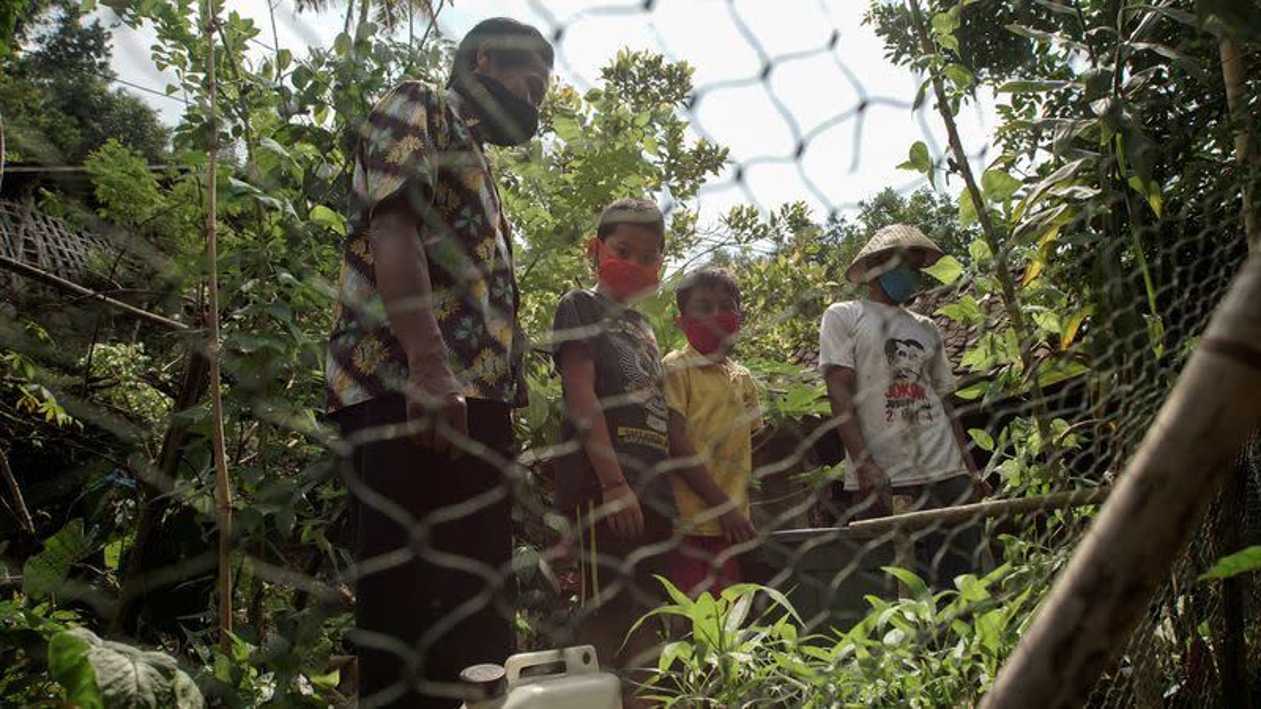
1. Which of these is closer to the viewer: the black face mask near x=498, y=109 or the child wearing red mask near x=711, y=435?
The black face mask
